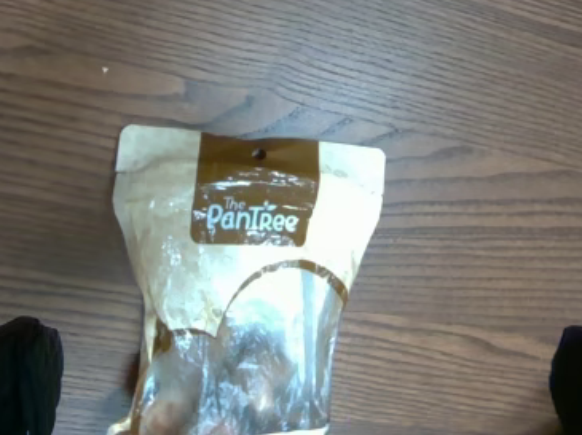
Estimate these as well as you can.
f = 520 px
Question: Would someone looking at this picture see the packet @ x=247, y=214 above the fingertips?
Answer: yes

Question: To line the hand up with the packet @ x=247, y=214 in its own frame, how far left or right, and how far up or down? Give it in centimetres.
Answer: 2.9 to the left / 7.9 down

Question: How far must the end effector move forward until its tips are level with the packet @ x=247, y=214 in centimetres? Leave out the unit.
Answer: 17.6

